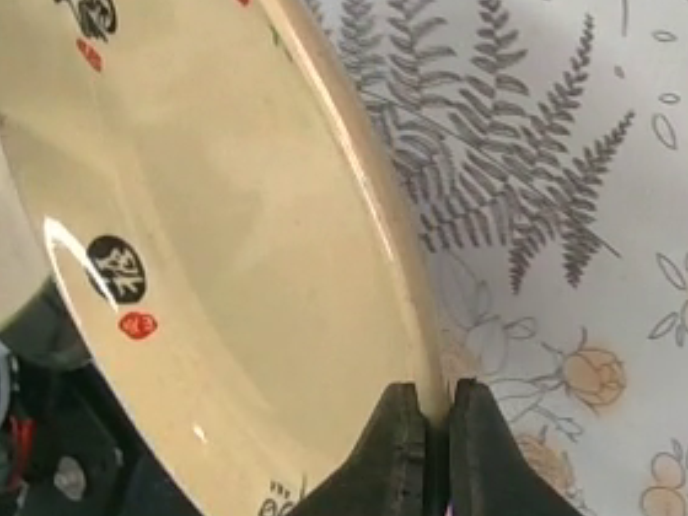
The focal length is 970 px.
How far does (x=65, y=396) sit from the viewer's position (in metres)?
0.44

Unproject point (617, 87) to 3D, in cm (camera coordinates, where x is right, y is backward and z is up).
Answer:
(7.1, -24.5, 4.4)

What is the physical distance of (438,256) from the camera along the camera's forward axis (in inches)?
11.43

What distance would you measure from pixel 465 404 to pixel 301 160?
0.06 m

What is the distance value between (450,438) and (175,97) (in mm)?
102

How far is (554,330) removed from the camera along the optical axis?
264mm

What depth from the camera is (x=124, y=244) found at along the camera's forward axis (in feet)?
0.78

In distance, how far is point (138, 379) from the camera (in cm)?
24.1

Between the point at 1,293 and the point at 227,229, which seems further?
the point at 1,293

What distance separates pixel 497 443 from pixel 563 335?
0.15 metres

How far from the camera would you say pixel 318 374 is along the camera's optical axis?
190 millimetres

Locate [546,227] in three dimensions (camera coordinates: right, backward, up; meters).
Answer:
(0.056, -0.263, 0.008)

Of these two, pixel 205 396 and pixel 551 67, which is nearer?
pixel 205 396

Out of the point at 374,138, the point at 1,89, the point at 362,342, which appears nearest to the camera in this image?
the point at 374,138

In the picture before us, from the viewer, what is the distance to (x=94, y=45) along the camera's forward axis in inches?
8.02

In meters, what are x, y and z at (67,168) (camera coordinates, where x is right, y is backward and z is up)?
(-0.064, -0.234, 0.021)

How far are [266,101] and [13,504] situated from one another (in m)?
0.38

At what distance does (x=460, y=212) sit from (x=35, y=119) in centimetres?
11.9

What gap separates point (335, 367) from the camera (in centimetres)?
18.3

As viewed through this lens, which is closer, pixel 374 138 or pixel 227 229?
pixel 374 138

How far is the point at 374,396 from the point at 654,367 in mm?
104

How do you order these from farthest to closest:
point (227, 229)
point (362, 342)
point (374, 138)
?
1. point (227, 229)
2. point (362, 342)
3. point (374, 138)

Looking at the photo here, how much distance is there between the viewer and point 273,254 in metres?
0.19
